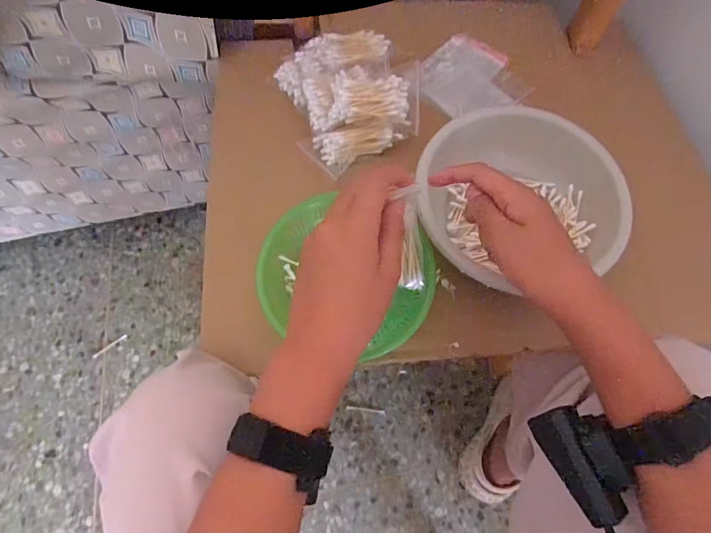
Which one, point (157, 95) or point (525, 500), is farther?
point (157, 95)

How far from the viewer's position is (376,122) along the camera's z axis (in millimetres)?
460

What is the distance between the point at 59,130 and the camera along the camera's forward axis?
25.97 inches

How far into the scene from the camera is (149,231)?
96.5cm

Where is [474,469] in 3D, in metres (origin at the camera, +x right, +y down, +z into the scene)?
(0.194, 0.332, 0.698)

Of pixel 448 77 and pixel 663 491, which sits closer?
pixel 663 491

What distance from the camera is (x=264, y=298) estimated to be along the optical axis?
0.386m

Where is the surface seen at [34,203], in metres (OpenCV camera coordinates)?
(-0.589, -0.117, 0.785)

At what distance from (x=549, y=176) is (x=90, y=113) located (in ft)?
2.150

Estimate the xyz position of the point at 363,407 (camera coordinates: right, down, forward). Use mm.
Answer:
(14, 266, 804)

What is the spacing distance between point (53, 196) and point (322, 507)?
73.5 cm

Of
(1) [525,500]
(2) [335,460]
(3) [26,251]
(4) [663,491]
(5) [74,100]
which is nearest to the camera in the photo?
(4) [663,491]

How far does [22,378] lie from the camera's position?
818 millimetres

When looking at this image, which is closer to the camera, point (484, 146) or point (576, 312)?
point (576, 312)

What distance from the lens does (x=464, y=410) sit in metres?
0.808

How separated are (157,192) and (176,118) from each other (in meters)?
0.199

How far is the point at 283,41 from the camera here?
0.584 m

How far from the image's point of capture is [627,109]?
58.6 cm

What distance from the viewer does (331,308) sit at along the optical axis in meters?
0.289

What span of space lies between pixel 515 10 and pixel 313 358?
62.1 cm

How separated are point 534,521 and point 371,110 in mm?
418

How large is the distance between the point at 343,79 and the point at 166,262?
64.7cm

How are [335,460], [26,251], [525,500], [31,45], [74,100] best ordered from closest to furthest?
[525,500]
[31,45]
[74,100]
[335,460]
[26,251]
